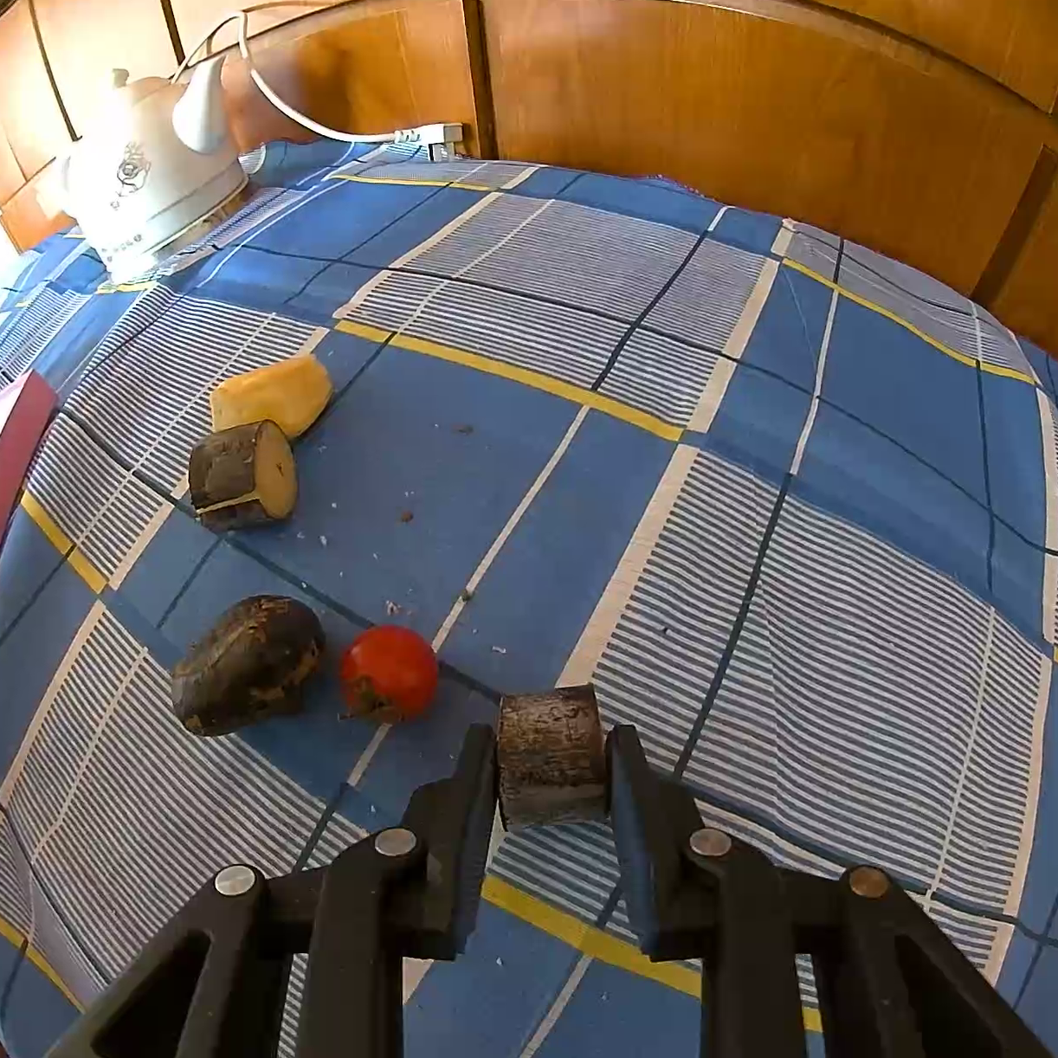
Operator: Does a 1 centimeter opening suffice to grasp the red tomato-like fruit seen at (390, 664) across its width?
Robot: No.
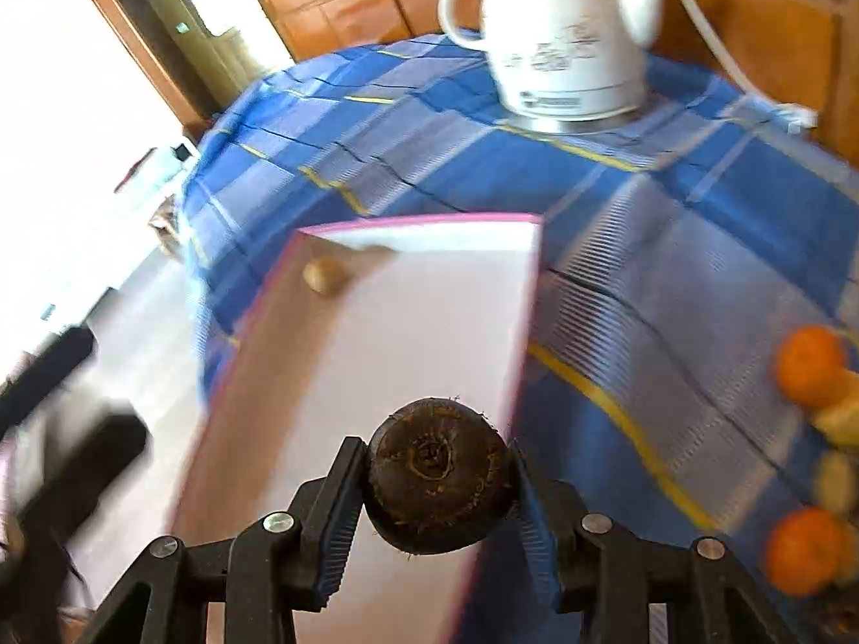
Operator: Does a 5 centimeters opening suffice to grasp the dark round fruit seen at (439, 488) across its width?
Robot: Yes.
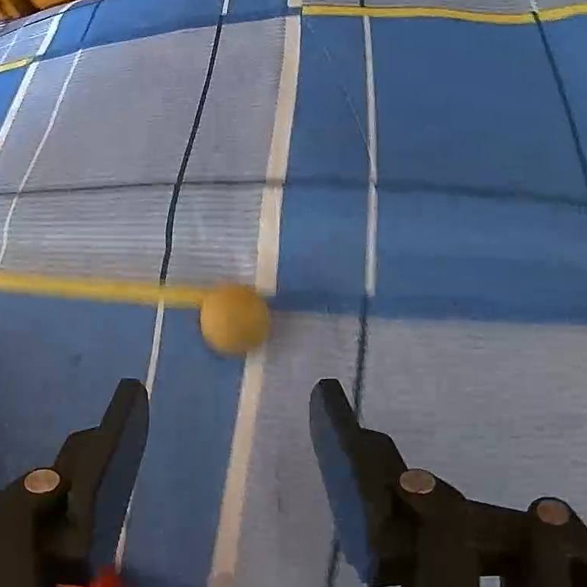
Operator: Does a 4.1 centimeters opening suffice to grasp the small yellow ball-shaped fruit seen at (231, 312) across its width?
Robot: Yes.
